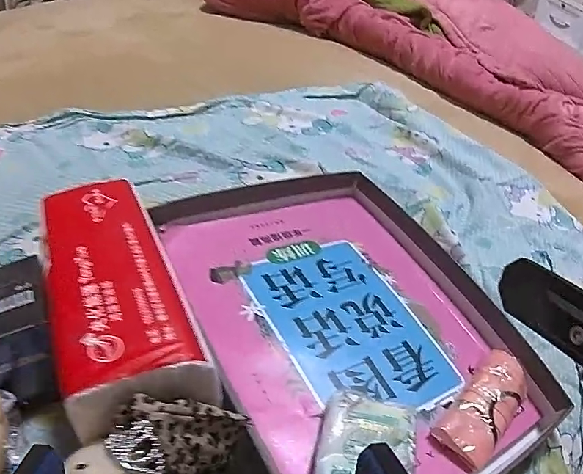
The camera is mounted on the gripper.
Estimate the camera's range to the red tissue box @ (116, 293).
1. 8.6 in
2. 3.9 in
1.
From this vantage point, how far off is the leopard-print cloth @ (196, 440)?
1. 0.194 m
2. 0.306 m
1.
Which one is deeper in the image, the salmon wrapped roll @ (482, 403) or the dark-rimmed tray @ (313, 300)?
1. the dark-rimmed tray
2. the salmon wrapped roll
1.
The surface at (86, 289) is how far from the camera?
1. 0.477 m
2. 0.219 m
2.
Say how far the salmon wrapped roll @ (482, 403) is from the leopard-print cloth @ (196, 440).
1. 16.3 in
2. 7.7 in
2.
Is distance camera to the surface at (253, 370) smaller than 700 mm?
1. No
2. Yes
2.
